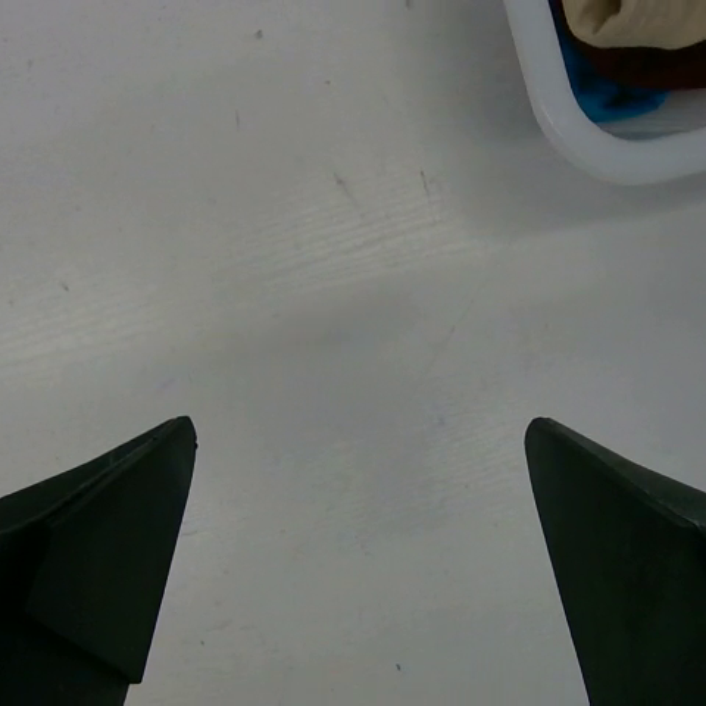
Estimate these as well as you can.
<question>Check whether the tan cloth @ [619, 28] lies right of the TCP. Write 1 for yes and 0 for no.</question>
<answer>1</answer>
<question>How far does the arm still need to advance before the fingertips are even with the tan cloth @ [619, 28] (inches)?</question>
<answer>Approx. 4.8 inches.</answer>
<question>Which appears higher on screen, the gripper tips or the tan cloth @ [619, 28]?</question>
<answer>The tan cloth @ [619, 28].</answer>
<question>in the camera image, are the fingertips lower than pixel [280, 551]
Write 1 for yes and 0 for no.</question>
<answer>0.</answer>
